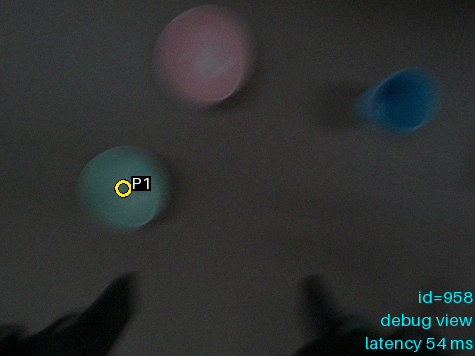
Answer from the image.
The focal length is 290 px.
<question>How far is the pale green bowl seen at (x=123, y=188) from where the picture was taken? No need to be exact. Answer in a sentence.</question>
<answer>The image puts the pale green bowl seen at (x=123, y=188) at a depth of 21 in.</answer>
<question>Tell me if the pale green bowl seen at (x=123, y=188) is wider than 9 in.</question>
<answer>Nope</answer>
